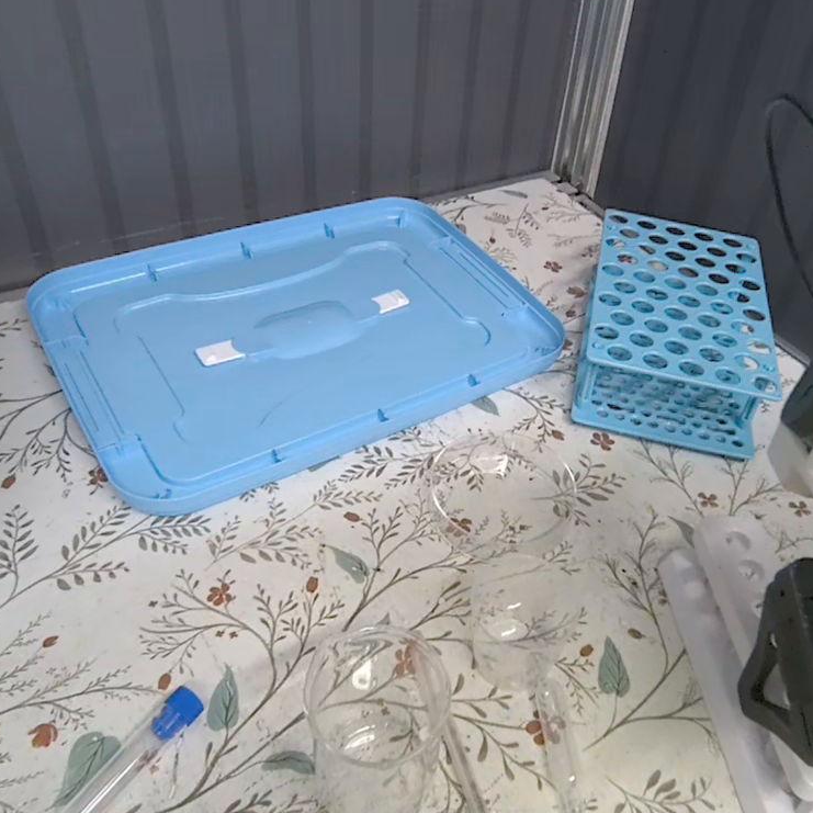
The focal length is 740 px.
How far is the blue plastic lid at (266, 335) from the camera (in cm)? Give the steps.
Physical span ~ 33.8 cm
Opposite edges: (73, 411), (483, 252)
Span in the image = sqrt((483 - 73)**2 + (411 - 252)**2) = 440 px
Depth = focal length * physical span / span in the image = 740 * 33.8 / 440 = 56.8 cm
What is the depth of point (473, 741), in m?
0.355
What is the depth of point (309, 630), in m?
0.384
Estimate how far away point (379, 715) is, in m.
0.358
